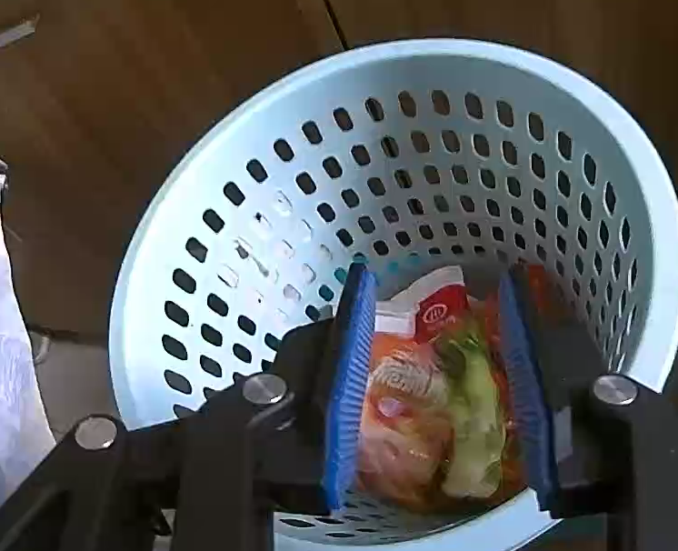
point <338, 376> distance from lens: 9.1 cm
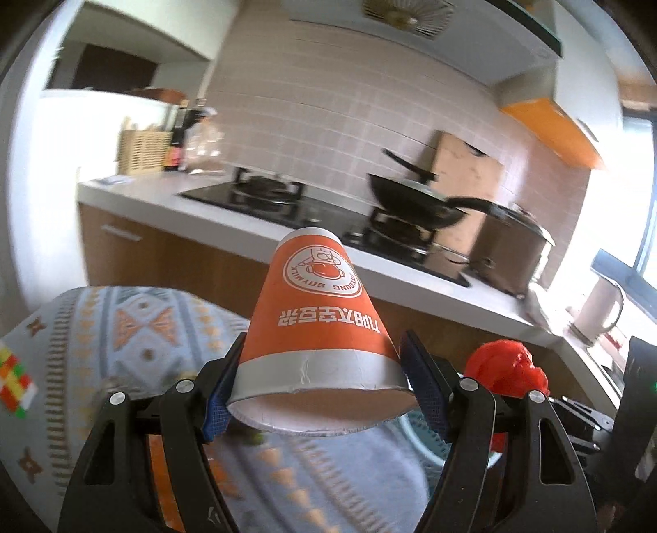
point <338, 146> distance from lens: 88.2 cm
